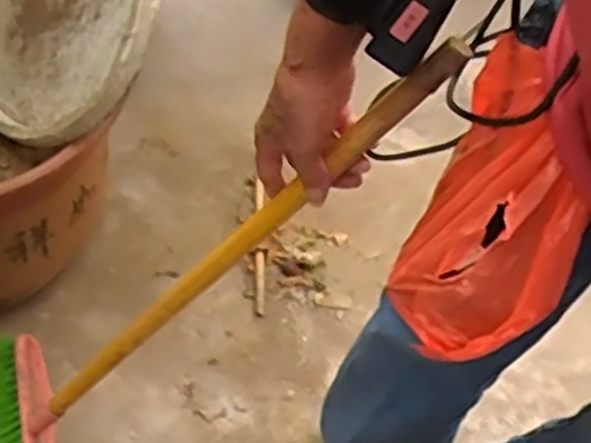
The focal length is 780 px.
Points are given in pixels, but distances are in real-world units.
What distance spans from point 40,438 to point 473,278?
58.1cm

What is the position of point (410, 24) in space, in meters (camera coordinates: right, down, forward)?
(0.070, -0.123, 0.503)

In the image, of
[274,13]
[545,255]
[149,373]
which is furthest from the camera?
[274,13]

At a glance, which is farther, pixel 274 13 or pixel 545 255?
pixel 274 13

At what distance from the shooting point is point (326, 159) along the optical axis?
1.880 ft

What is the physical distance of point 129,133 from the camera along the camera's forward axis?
4.084 feet

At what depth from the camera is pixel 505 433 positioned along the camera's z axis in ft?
3.595

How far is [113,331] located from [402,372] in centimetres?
45.3

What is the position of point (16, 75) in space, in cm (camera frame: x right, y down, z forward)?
(-31.1, -16.4, 83.8)

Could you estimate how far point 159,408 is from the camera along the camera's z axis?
3.353ft

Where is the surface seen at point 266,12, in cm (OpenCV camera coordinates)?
(-5.7, -40.3, 151.1)

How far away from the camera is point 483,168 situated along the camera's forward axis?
0.497 meters

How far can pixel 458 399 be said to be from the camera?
798mm

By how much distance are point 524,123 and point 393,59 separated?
0.099 meters

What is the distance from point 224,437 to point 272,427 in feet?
0.212

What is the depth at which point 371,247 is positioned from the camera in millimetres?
1188

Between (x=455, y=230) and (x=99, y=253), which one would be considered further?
(x=99, y=253)

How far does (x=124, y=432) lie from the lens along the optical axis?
989 millimetres

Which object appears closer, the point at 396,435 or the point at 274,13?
the point at 396,435

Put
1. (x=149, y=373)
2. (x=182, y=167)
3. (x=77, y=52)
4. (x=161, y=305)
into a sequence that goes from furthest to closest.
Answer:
(x=182, y=167) → (x=149, y=373) → (x=77, y=52) → (x=161, y=305)

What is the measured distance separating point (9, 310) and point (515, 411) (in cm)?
69.7

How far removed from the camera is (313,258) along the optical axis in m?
1.170

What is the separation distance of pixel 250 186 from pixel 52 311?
0.365 metres
